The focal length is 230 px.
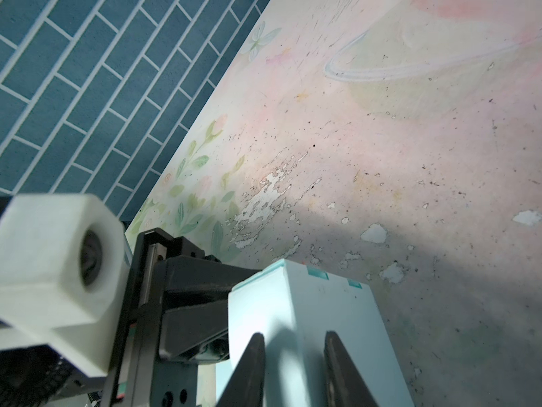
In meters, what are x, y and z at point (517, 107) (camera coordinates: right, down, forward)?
(0.198, -0.073, 0.169)

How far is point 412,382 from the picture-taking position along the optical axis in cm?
14.4

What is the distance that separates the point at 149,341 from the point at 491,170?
0.250 meters

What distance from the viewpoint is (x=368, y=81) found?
0.276 metres

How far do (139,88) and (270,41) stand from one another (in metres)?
0.294

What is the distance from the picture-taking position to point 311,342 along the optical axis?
9.2 centimetres

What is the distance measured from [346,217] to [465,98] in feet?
0.483

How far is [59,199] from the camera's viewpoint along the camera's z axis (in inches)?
3.12

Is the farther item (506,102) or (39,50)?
(39,50)

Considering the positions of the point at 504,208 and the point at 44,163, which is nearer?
the point at 504,208

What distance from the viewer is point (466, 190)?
168mm

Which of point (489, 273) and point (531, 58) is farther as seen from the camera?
point (531, 58)

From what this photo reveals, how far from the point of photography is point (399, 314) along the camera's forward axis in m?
0.164

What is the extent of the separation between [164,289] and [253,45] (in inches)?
20.99

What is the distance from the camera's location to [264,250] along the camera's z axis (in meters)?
0.272

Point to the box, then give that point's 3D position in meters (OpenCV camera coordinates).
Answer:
(345, 317), at (0.041, 0.059, 0.120)

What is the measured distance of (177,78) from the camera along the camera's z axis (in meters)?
0.565

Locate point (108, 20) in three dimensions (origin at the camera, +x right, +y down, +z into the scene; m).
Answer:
(-0.297, -0.317, 0.471)
